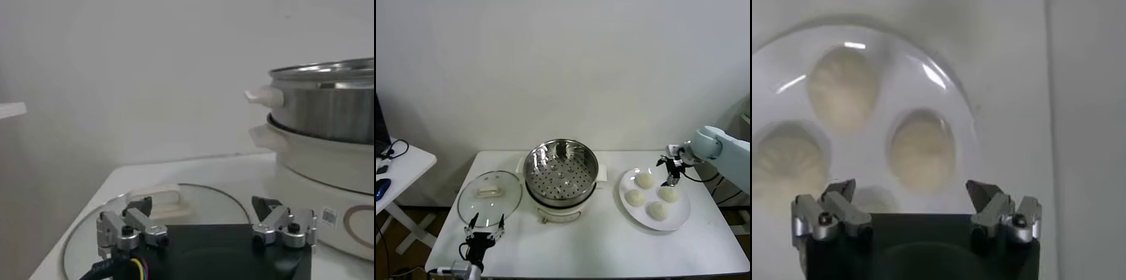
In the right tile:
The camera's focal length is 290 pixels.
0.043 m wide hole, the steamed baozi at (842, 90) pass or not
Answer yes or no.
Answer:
no
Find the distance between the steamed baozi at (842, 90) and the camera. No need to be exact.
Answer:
Relative to the camera, the steamed baozi at (842, 90) sits at a depth of 33 cm.
